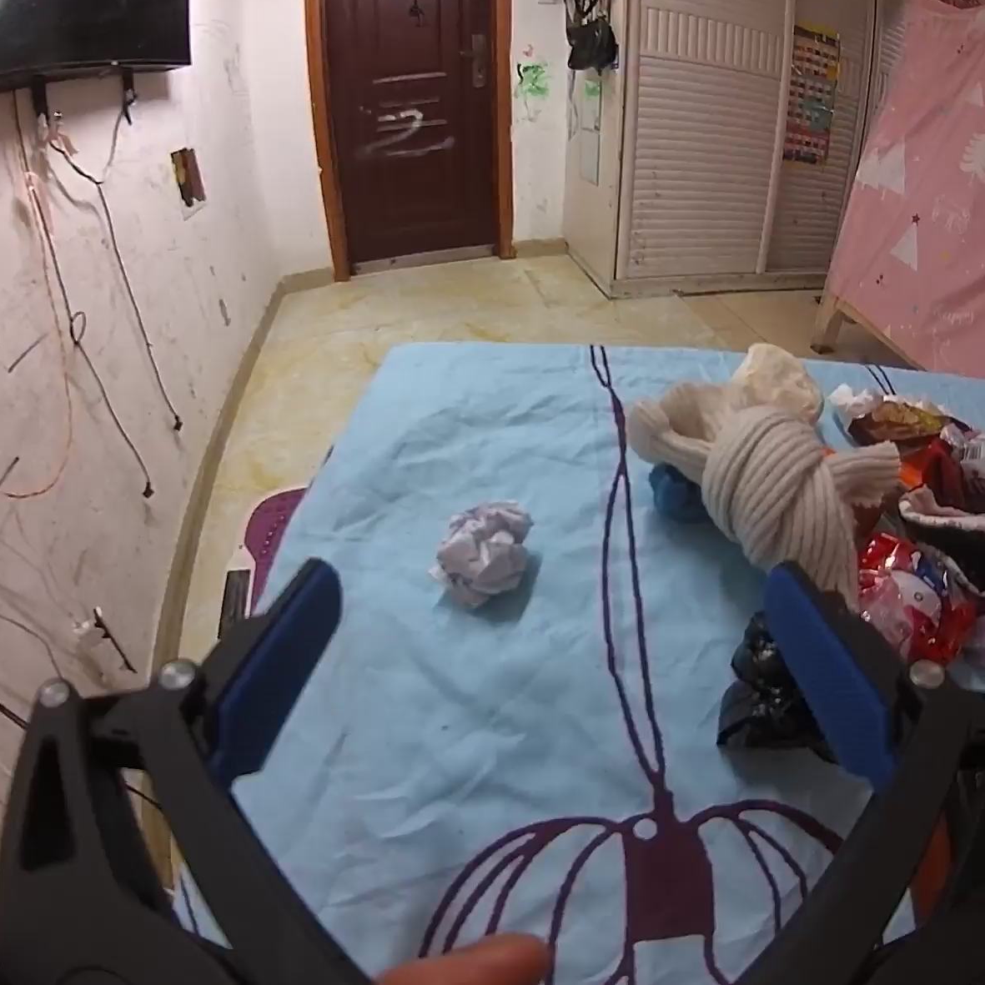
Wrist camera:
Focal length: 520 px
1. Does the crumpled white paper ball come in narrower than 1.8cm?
No
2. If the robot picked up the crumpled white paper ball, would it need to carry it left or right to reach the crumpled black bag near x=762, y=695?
right
